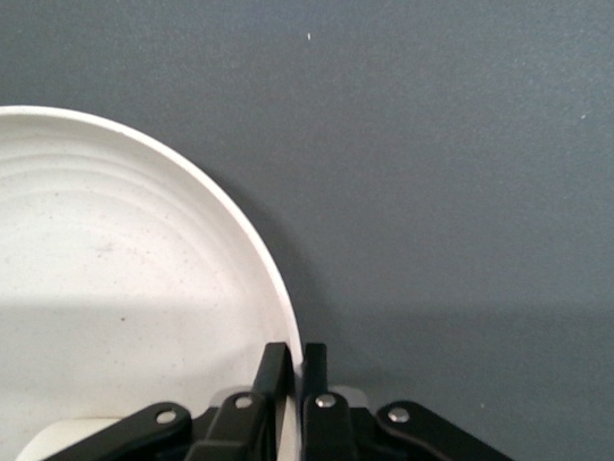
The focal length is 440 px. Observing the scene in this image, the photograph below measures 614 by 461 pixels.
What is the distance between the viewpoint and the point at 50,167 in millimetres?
171

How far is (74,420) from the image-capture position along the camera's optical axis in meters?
0.186

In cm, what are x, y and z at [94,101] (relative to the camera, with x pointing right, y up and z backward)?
(-8.4, 5.1, -17.4)

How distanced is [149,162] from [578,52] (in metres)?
0.169

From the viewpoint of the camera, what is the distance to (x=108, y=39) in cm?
17.2

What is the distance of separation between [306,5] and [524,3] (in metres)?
0.083

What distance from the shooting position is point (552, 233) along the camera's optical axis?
0.170 m

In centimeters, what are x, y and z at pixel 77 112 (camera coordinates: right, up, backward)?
(-8.4, 4.3, -16.1)

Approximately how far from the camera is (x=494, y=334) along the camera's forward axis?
0.174 m

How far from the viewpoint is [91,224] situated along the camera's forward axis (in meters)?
0.176

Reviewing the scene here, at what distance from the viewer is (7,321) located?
0.182 meters

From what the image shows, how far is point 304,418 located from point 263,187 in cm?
9.0

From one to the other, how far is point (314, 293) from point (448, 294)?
0.175 ft

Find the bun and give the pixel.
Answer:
(54, 443)

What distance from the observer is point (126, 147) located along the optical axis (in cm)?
16.7
